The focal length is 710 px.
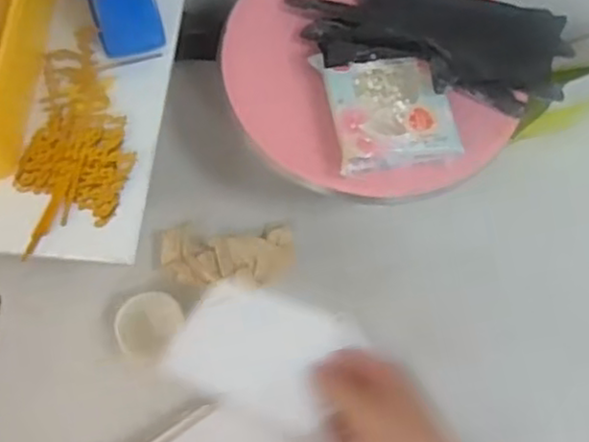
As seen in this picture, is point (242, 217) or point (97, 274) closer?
point (97, 274)

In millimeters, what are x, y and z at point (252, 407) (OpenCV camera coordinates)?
(-34, 153, 576)

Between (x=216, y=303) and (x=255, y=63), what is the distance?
9.39 inches

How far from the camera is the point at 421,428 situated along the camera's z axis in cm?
49.8

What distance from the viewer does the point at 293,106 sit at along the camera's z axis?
664 mm

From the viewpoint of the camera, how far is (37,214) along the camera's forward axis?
607 millimetres

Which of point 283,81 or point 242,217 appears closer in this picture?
point 283,81

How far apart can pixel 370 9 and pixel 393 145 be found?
15.0cm

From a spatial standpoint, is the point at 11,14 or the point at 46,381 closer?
the point at 11,14

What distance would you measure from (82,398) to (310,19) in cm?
42.5

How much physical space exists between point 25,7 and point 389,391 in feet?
1.426

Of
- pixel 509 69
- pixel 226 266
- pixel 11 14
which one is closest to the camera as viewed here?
pixel 11 14

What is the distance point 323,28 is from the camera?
0.675 m

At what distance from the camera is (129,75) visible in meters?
0.654

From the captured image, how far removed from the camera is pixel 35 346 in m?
0.689

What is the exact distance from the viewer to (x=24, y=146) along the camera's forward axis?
61.8cm

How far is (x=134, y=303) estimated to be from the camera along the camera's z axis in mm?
703

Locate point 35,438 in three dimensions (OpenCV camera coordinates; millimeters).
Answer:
(-243, 204, 659)

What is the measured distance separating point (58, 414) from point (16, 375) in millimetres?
59

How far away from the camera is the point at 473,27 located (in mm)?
683

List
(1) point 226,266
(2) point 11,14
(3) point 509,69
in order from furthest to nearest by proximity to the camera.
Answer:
(1) point 226,266
(3) point 509,69
(2) point 11,14

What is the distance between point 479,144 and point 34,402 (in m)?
0.488

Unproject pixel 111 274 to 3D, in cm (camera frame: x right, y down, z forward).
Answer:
(-18.3, 5.4, 70.9)
